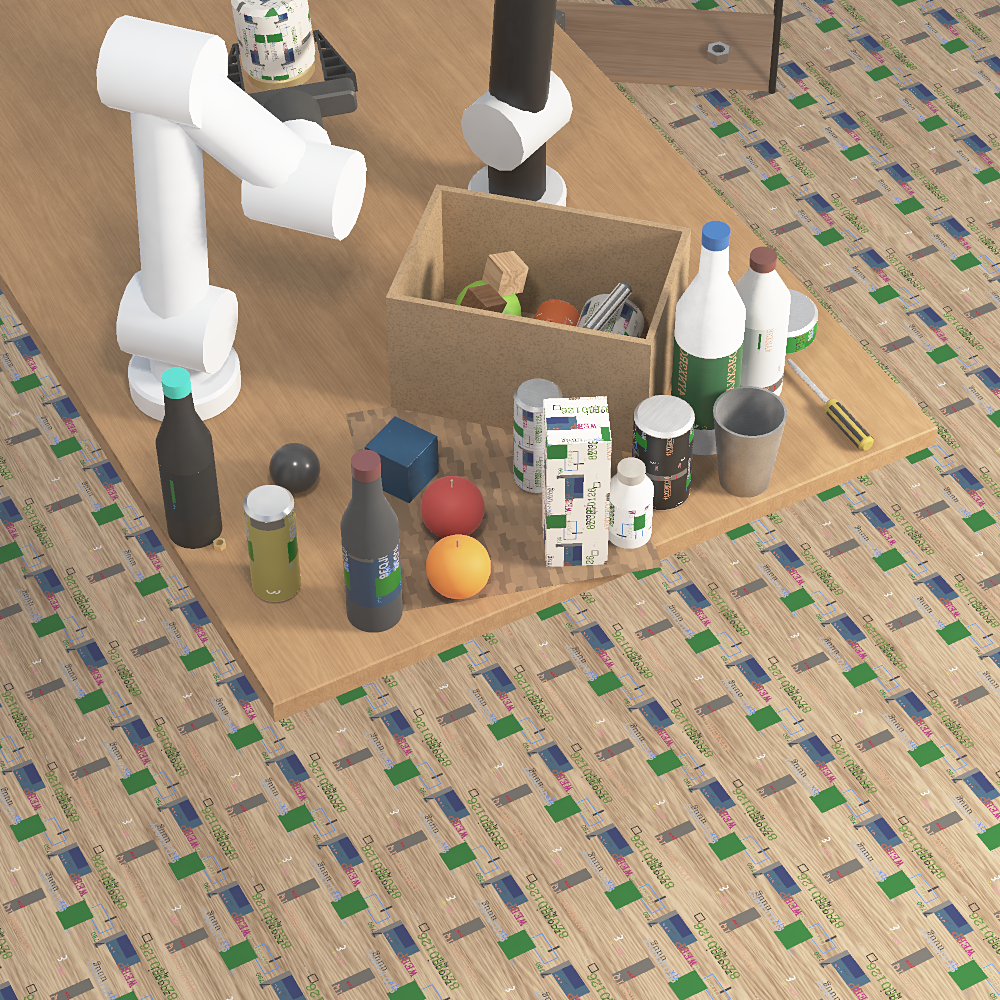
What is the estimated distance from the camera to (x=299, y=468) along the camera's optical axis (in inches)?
116.68

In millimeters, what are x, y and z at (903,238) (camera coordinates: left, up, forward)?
(-704, 456, 4707)

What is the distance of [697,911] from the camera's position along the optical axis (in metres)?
3.74

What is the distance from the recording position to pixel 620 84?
16.438ft

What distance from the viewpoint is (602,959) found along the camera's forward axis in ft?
12.08

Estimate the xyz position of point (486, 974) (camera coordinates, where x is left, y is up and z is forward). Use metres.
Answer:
(0.018, -0.645, 3.667)

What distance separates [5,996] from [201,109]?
4.614ft

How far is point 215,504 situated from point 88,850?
1054 mm

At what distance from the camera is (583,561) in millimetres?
2921

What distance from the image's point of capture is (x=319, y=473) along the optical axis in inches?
117.66

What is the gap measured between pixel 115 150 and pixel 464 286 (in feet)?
1.75

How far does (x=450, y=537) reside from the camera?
2.88 m

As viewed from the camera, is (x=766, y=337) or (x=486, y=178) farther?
(x=486, y=178)

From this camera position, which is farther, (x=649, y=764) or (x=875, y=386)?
(x=649, y=764)

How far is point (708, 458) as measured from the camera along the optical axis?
3.04m

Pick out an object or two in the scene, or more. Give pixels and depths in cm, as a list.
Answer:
- bottle (187,467): 285.5 cm
- cube (505,273): 304.2 cm

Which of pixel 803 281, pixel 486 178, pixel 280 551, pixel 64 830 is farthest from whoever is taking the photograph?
pixel 803 281

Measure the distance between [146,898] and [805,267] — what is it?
166.3 cm
